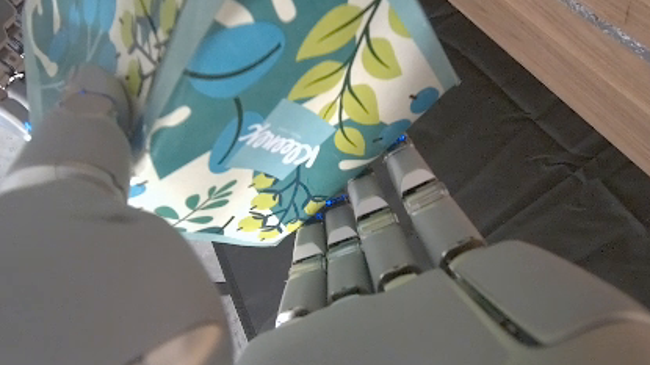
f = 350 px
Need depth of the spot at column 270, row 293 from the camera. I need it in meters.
0.871 m
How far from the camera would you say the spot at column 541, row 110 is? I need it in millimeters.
609 mm
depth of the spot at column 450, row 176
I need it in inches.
26.5 in
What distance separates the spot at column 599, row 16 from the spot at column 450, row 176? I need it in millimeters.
354 mm
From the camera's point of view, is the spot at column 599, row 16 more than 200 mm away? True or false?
True
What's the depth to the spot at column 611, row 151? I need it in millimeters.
538 mm
